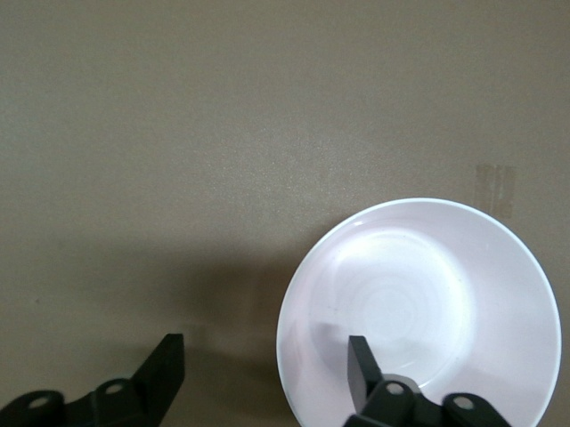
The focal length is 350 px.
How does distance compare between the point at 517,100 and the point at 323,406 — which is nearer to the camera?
the point at 323,406

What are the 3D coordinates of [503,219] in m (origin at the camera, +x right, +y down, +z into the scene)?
(0.119, 0.001, 0.188)

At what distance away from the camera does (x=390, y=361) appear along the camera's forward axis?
0.18 meters

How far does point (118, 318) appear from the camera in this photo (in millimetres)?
179

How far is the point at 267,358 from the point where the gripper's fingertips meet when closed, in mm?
22

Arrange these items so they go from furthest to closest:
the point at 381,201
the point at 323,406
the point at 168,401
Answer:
1. the point at 381,201
2. the point at 323,406
3. the point at 168,401

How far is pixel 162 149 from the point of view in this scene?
0.593ft

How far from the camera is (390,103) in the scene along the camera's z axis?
7.32 inches

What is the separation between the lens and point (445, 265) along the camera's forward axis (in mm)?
183

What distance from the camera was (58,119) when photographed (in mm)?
179

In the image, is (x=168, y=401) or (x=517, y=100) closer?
(x=168, y=401)

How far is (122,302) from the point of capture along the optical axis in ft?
0.59

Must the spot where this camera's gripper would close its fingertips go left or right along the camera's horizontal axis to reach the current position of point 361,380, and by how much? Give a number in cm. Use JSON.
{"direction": "right", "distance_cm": 3.7}

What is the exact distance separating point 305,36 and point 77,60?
12.0cm

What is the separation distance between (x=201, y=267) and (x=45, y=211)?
0.09m

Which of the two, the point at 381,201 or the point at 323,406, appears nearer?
the point at 323,406

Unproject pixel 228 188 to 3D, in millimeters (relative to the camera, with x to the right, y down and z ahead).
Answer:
(-31, -15, 182)

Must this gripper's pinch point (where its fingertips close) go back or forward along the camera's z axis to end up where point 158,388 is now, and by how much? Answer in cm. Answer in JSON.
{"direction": "back", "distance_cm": 3.9}

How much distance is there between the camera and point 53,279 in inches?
7.00

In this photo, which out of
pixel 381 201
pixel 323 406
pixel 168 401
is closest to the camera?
pixel 168 401

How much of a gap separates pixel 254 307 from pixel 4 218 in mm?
137

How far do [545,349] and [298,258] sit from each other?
0.12 m

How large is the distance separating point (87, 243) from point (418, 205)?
16.5cm

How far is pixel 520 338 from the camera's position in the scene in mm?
159

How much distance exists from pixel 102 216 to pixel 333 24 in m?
0.16

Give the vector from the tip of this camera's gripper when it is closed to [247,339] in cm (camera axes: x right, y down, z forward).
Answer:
(-1.1, 0.2, 1.7)

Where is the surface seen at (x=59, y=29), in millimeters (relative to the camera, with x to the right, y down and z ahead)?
(-120, -98, 179)
